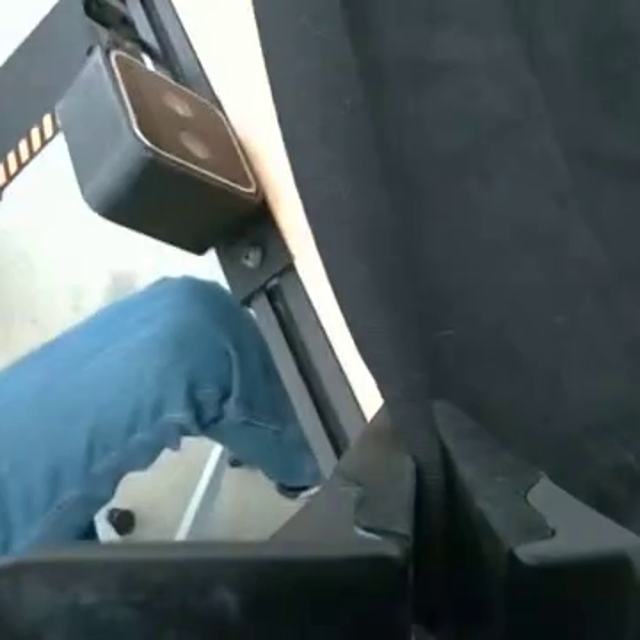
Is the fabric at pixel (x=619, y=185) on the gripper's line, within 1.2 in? no
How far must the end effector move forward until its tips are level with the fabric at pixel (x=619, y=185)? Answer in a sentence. Moving straight along its axis, the tool tip reaches the level of the fabric at pixel (x=619, y=185) after 5.7 cm.
